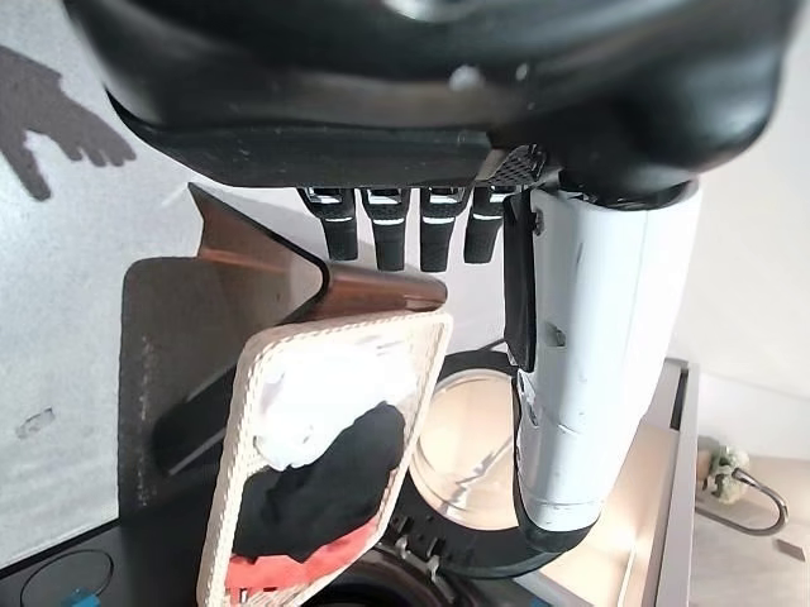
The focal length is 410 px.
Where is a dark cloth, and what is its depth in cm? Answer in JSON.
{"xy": [296, 511], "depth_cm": 45.8}
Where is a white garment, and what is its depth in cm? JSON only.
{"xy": [322, 386], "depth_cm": 42.9}
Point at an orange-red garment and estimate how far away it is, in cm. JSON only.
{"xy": [280, 572], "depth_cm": 48.1}
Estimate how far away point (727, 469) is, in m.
1.273
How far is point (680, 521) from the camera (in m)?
0.697
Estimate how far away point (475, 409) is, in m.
0.711
